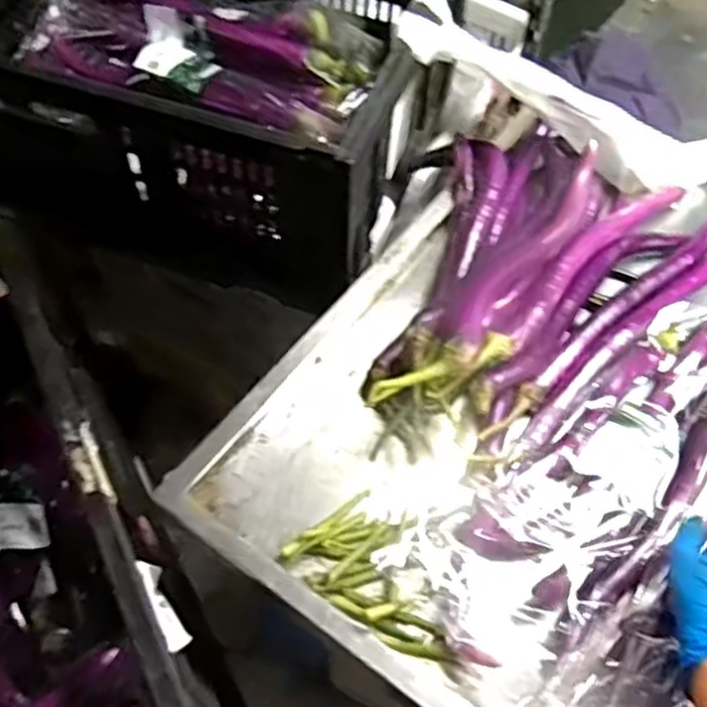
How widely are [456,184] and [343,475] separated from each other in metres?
0.33

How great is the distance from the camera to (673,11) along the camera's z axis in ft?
3.35

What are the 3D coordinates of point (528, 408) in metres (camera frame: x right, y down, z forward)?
(0.151, 0.048, 0.645)

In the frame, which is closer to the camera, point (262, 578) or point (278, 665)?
point (262, 578)

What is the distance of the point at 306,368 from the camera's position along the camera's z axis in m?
0.69

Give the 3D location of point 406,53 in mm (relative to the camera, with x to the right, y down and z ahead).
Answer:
(48, -263, 681)

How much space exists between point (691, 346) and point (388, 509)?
12.65 inches

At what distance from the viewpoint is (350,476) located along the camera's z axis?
2.053ft

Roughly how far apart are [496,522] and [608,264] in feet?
1.00

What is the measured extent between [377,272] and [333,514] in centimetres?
24.9

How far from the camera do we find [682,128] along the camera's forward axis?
83.9 cm

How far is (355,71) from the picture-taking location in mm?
890

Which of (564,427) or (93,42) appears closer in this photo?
(564,427)

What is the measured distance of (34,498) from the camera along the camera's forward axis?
0.64 m

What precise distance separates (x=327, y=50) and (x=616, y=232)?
39.6 cm

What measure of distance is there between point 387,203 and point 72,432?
16.94 inches

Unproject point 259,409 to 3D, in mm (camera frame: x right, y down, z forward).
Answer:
(-80, 50, 659)

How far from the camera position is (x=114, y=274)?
43.38 inches

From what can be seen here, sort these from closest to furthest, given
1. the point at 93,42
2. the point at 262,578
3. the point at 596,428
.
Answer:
the point at 262,578
the point at 596,428
the point at 93,42

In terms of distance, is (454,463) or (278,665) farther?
(278,665)

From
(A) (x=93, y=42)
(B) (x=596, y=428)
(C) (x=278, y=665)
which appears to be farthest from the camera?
(C) (x=278, y=665)

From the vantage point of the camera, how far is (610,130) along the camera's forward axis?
75.7 cm

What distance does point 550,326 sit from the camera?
679mm
